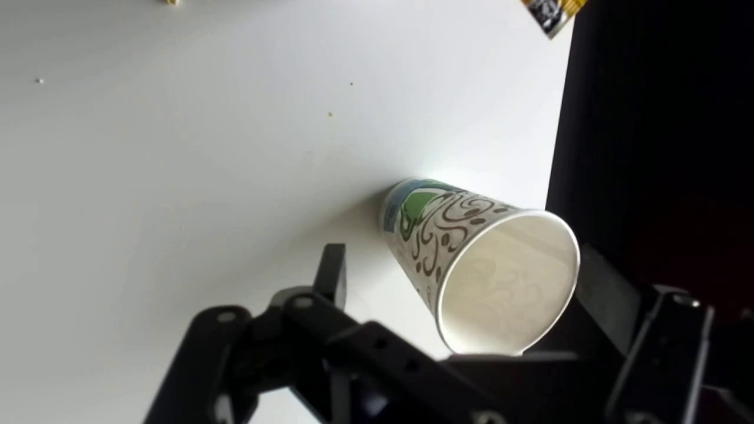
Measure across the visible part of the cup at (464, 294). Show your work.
Real size ≈ 8.2 cm
Edges: (449, 349), (491, 199)
Size in pixels = √((491 - 449)² + (349 - 199)²) = 156 px
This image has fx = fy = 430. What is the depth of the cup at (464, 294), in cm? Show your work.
Distance = focal length · real size / size in pixels = 430 · 8.2 / 156 = 22.6 cm
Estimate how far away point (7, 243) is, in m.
0.228
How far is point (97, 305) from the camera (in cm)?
25.7
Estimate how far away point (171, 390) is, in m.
0.084
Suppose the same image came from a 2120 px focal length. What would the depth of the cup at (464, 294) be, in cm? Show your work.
Distance = focal length · real size / size in pixels = 2120 · 8.2 / 156 = 111.4 cm
